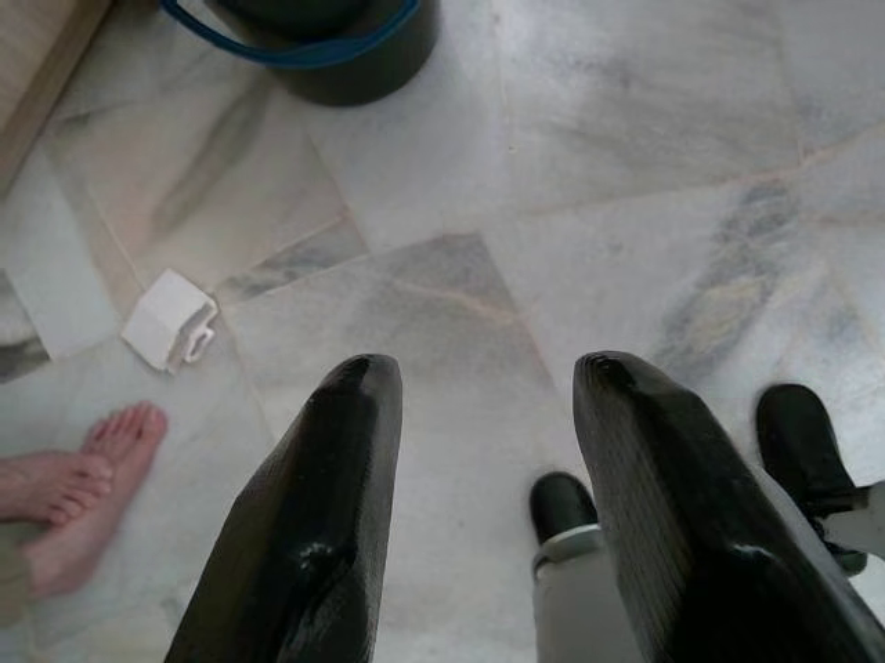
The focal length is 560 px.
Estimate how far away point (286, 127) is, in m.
0.697
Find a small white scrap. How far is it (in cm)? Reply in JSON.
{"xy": [168, 319], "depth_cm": 68.0}
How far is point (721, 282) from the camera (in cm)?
61.7
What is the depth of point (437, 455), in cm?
64.3
